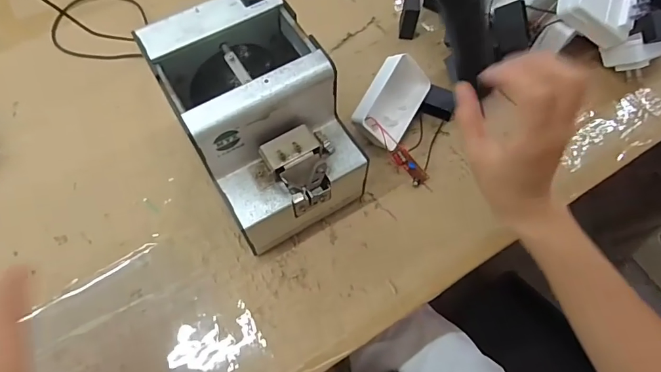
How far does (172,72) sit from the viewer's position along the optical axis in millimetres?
369

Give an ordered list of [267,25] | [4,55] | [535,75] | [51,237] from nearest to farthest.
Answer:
[535,75], [267,25], [51,237], [4,55]

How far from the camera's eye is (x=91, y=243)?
425 millimetres

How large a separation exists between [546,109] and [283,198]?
0.688 feet

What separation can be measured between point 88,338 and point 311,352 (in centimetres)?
20.0

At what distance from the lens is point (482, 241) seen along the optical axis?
397mm

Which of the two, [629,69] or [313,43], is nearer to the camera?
[313,43]

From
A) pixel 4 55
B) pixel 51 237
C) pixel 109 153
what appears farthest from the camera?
pixel 4 55

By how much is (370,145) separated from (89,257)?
0.998 ft

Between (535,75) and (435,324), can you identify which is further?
(435,324)

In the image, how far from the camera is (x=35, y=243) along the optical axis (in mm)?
420

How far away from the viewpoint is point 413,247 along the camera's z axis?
414mm

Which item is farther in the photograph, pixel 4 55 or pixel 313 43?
pixel 4 55

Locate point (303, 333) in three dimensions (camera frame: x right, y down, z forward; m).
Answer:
(-0.025, 0.133, 0.390)

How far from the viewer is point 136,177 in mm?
453

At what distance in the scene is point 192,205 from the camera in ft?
1.442

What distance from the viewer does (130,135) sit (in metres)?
0.474

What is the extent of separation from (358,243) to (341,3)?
32.8cm

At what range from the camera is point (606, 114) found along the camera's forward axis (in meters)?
0.504

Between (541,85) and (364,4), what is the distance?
33.4 cm

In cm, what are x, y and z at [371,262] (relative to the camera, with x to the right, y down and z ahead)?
(3.9, 7.4, 41.5)

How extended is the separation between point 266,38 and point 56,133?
274mm

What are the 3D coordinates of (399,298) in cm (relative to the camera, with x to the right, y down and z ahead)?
(6.5, 10.6, 40.3)
